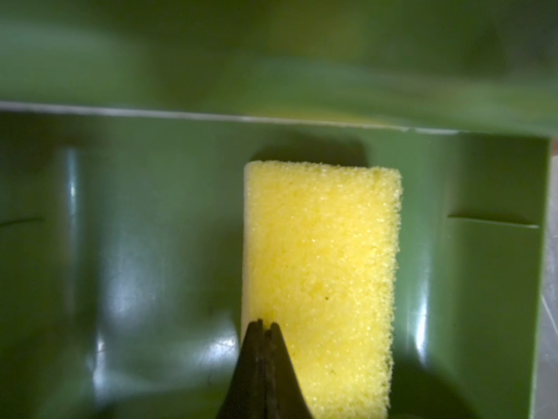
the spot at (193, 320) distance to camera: 11 centimeters
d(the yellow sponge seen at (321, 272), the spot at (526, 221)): 9 centimeters
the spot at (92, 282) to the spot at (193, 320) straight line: 5 centimeters
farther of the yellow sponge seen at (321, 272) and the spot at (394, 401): the spot at (394, 401)
